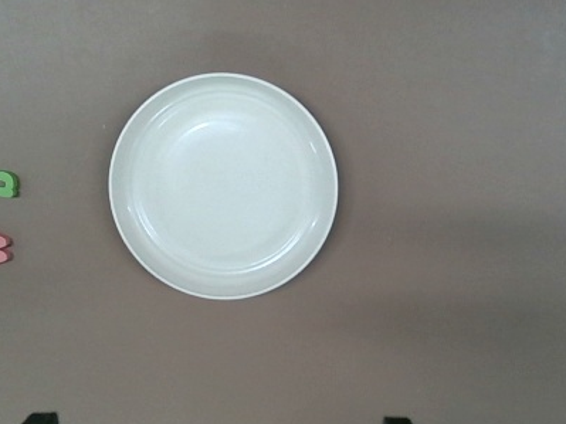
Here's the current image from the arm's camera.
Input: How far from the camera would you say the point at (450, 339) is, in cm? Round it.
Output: about 53 cm
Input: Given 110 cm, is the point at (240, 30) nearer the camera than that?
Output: yes
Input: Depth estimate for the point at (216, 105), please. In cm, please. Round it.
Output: about 48 cm
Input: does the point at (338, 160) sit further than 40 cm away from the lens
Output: yes
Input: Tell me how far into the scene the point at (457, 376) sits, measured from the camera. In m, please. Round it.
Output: about 0.54 m
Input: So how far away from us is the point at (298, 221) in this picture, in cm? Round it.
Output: about 50 cm
